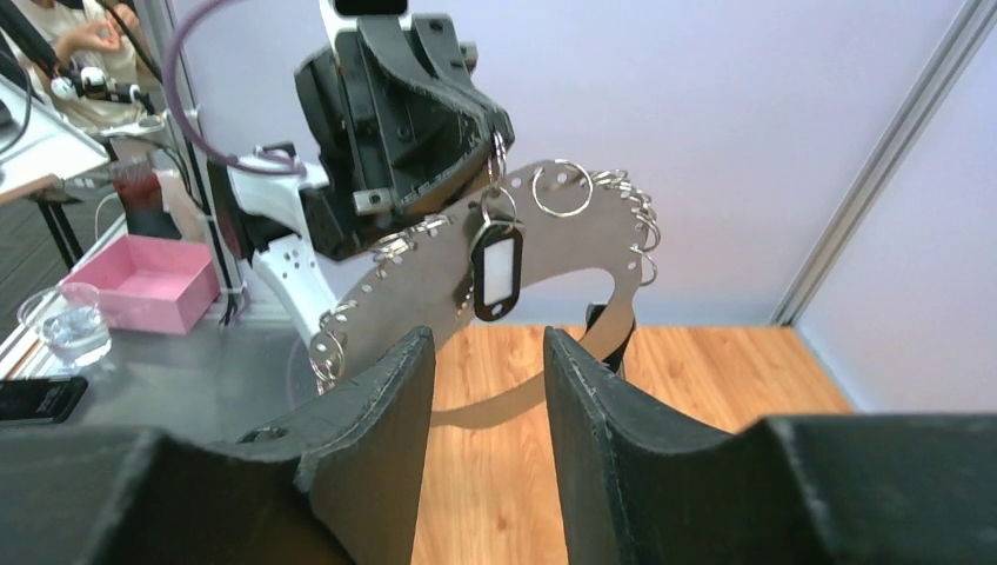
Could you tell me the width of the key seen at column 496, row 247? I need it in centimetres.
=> Approximately 1.9 centimetres.
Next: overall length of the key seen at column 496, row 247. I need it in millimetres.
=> Approximately 38 millimetres.
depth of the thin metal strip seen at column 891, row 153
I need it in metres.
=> Approximately 0.768 metres.
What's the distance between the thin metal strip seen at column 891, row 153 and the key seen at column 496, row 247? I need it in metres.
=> Approximately 0.865 metres.
